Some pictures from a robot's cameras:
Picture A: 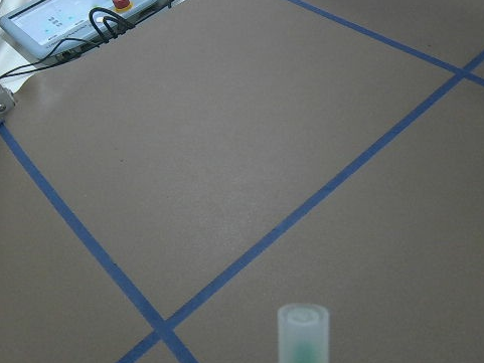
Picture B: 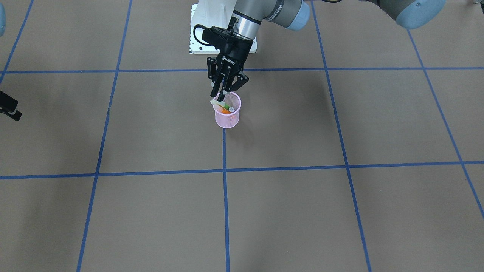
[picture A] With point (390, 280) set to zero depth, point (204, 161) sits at 0.118 m.
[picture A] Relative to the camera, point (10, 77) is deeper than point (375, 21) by 0.246 m.
